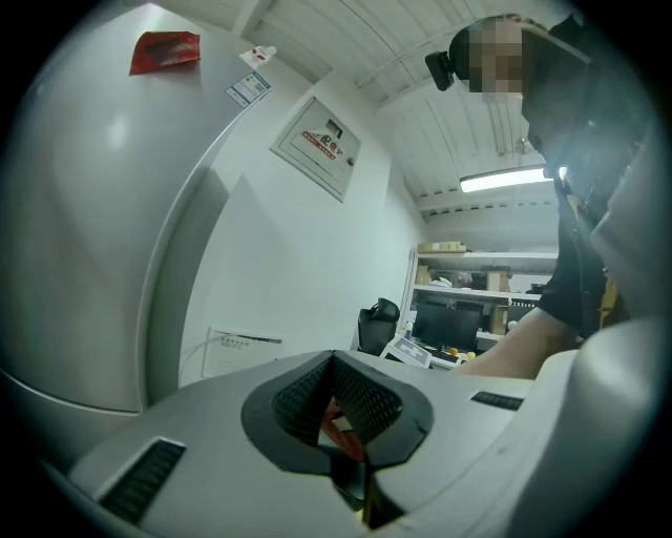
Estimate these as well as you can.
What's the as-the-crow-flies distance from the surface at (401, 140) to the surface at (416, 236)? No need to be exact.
134 cm
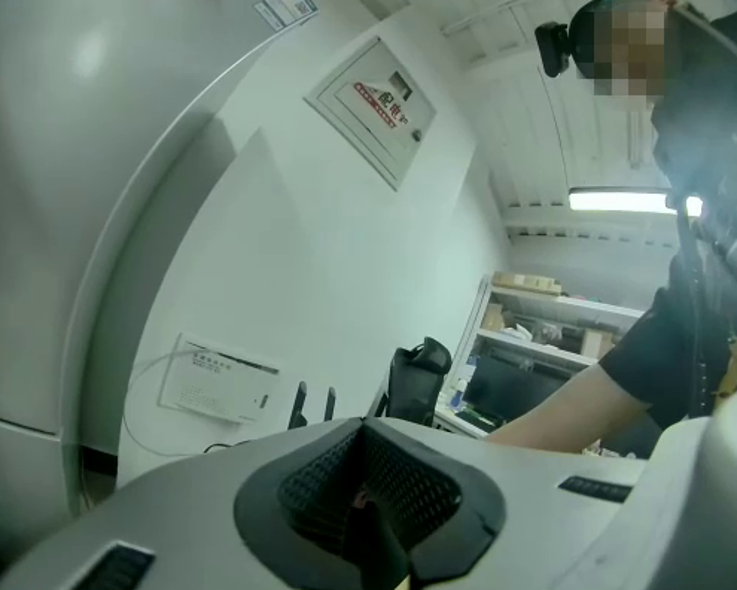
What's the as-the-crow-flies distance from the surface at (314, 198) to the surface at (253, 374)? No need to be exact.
57 cm
